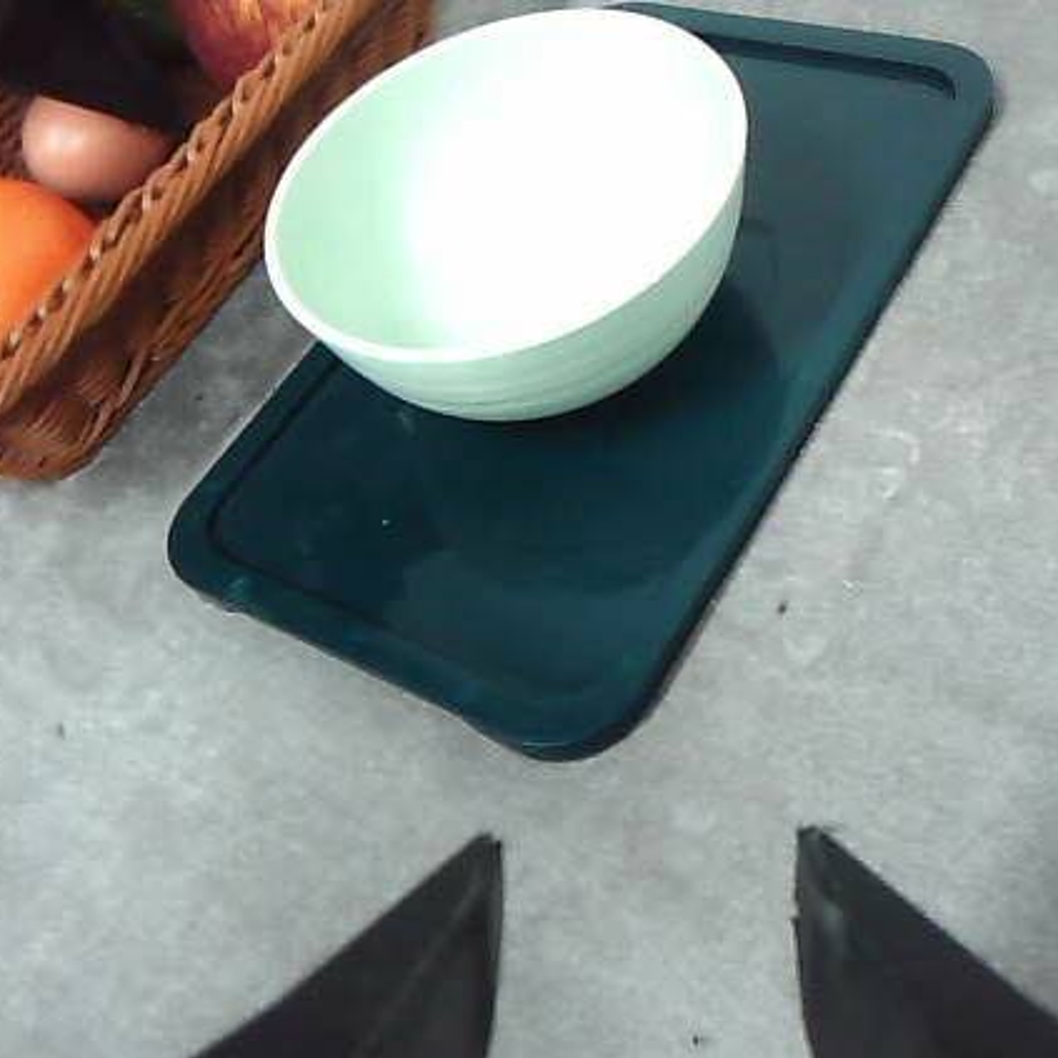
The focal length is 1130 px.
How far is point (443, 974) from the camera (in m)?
0.10
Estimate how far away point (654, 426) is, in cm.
32.4
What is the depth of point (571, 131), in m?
0.35
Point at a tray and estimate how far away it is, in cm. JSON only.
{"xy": [518, 574], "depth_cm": 30.8}
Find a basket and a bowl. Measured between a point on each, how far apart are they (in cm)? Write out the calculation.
Basket: at (53, 388), depth: about 33.7 cm
Bowl: at (503, 226), depth: about 35.4 cm
Difference in the image plane: about 14.2 cm
Depth difference = 35.4 - 33.7 = 1.7 cm
Straight-line distance = sqrt(difference in the image plane^2 + depth difference^2) = sqrt(14.2^2 + 1.7^2) = 14.3 cm
